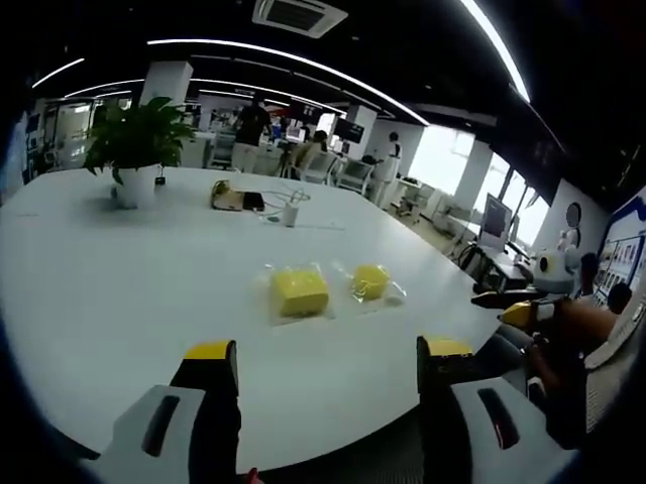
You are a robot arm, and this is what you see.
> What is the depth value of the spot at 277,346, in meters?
0.28 m
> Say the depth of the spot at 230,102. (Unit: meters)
4.61 m
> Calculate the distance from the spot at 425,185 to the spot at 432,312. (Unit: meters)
4.96 m
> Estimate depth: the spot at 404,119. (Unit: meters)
5.57 m
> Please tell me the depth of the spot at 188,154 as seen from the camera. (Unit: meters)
2.36 m
